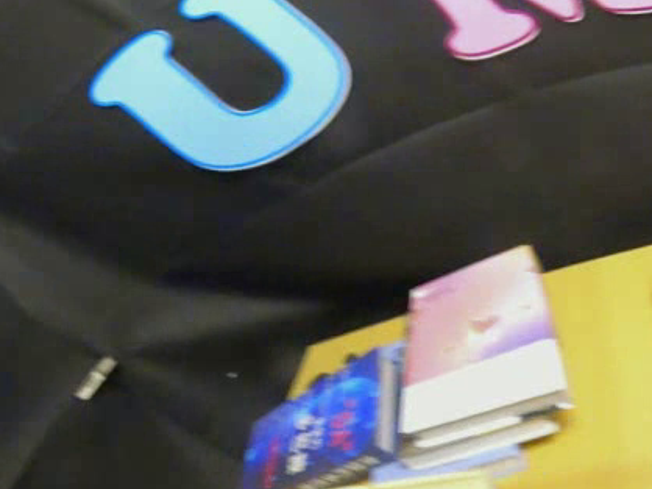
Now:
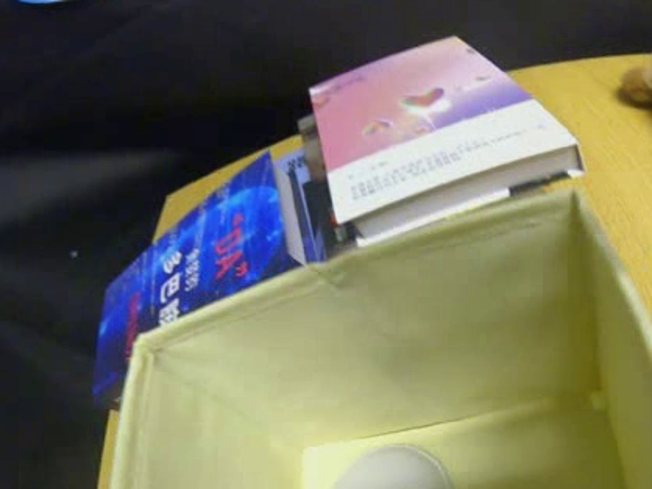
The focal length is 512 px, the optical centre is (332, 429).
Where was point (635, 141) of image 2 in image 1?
[651, 348]
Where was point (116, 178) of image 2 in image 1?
[271, 320]
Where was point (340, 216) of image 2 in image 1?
[406, 428]
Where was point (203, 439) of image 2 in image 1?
out of view
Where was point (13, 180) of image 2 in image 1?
[188, 310]
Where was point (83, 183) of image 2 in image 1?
[246, 323]
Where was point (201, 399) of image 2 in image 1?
out of view
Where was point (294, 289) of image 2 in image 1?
out of view
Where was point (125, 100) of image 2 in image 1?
[282, 266]
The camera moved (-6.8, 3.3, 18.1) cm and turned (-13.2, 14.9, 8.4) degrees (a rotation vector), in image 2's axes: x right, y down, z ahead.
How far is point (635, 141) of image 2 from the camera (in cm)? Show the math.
Match in image 1: (651, 348)
Lens distortion: too large to triangulate
Depth by eye ≈ 31.0 cm
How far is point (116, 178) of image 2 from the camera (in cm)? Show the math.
Match in image 1: (271, 320)
Lens distortion: too large to triangulate
Depth by eye ≈ 64.0 cm
